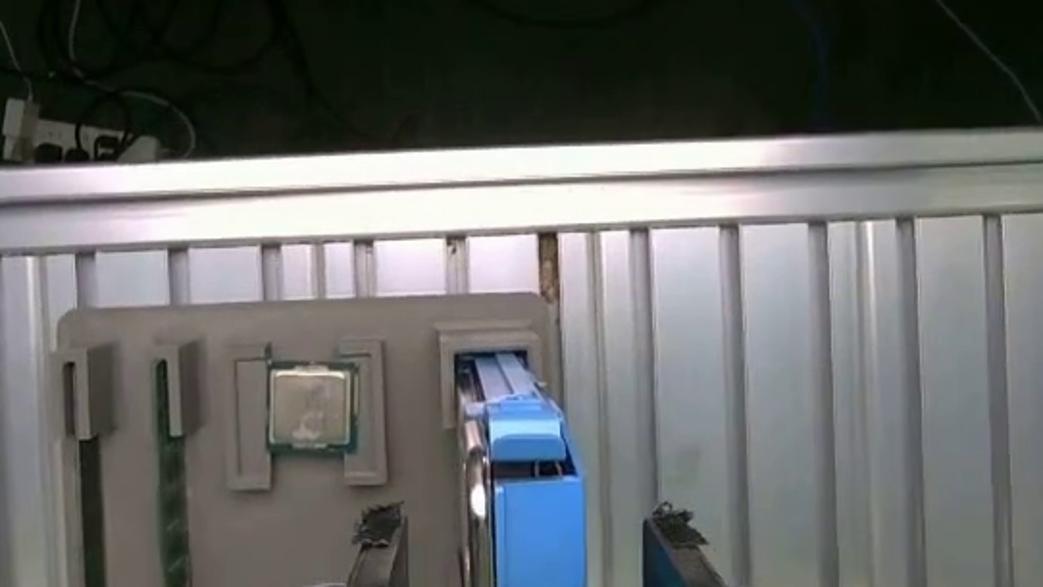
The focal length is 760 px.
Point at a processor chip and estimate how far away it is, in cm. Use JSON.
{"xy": [310, 416], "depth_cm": 30.5}
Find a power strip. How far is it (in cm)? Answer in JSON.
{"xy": [33, 137], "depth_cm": 111.1}
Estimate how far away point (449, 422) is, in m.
0.313
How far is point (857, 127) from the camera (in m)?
1.168
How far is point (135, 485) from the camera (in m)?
0.315
